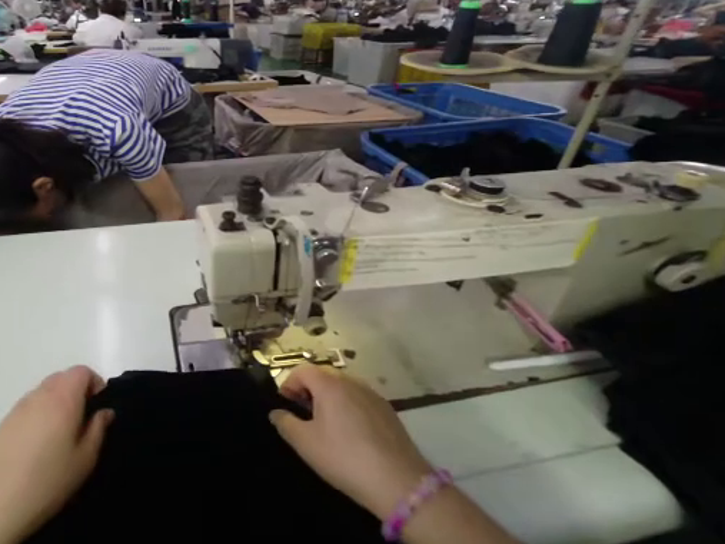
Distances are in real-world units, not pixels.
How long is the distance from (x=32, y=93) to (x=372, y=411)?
2.651 feet

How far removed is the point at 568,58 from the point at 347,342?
0.582 meters

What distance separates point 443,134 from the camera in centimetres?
141.5

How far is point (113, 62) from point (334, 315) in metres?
0.780

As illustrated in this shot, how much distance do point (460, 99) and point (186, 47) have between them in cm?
133.6

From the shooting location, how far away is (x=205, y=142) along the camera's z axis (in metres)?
1.067

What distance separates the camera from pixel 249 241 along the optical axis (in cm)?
30.0

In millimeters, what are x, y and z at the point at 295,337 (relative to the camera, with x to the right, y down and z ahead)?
(-72, 89, 500)

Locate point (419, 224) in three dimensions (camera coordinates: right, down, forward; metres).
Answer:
(0.040, -0.046, 0.349)

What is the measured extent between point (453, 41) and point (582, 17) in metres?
0.158

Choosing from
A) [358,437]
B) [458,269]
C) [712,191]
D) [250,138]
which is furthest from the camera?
[250,138]

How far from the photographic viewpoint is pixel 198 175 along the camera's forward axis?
3.150 ft

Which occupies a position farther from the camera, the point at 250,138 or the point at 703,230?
the point at 250,138

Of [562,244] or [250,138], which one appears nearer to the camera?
[562,244]

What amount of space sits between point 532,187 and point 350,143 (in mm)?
1094

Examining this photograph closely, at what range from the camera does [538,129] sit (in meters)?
1.767

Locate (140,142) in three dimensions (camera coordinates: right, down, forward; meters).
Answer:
(-0.389, -0.293, 0.698)

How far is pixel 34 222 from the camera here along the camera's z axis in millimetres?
639

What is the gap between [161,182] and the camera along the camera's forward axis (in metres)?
0.804

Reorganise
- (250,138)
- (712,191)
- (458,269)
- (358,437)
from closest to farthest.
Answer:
(358,437), (458,269), (712,191), (250,138)

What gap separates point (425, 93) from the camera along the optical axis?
81.60 inches

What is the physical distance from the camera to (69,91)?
0.611 meters
